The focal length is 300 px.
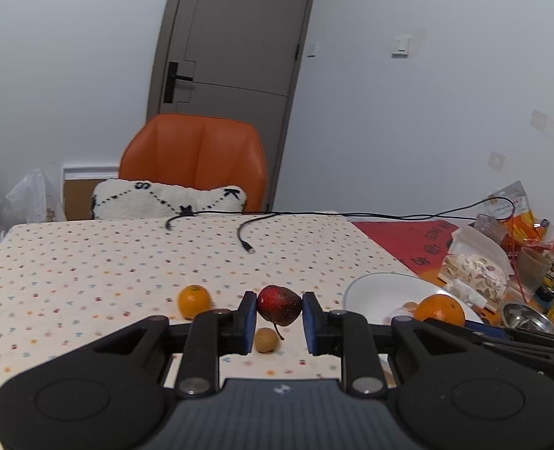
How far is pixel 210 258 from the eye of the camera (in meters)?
0.440

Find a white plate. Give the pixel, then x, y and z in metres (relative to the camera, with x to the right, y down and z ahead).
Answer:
[376, 286], at (0.136, 0.084, 0.387)

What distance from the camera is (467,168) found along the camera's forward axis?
0.835 m

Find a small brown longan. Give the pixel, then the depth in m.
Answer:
(265, 340), 0.282 m

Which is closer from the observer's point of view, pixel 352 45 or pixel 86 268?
pixel 86 268

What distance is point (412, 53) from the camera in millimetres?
970

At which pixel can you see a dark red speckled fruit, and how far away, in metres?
(280,301), 0.145 metres

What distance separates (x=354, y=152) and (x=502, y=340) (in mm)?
1308

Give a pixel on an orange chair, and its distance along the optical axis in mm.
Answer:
(193,158), 941 mm

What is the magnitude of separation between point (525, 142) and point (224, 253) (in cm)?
89.4

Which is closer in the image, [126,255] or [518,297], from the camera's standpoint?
[126,255]

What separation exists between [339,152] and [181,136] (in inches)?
32.42

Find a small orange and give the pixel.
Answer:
(193, 300)

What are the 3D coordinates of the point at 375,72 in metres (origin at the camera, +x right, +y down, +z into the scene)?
(0.446, -0.697, 1.170)

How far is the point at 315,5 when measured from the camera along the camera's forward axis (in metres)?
1.508

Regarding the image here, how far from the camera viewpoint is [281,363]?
0.276 m

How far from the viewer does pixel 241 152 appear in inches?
36.20

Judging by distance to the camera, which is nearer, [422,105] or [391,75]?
[422,105]

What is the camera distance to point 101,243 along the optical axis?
410 mm

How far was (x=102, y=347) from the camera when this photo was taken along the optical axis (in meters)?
0.074

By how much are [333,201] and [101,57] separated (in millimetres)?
1500

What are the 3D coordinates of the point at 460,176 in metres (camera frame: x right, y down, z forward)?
(0.625, -0.169, 0.861)
